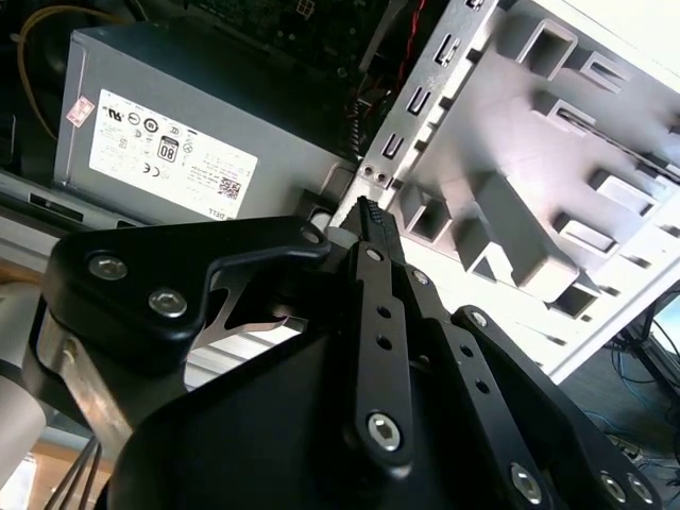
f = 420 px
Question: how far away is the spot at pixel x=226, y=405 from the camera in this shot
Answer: 6.6 cm

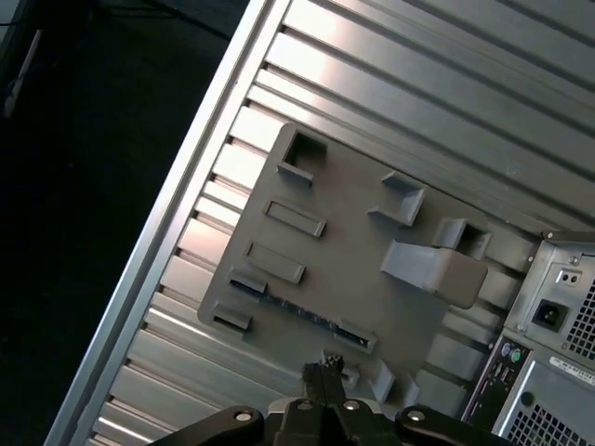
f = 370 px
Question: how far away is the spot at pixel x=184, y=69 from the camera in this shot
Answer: 112.8 cm

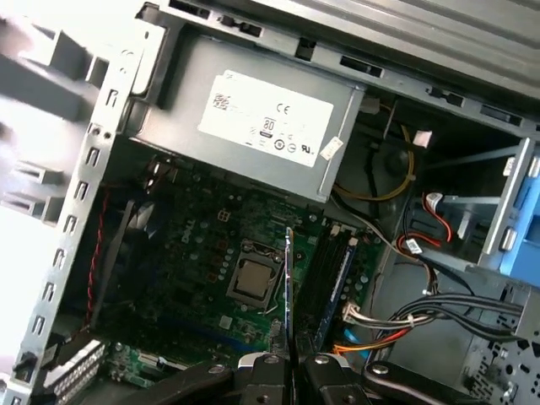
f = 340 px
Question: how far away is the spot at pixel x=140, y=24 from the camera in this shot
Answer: 20.2 cm

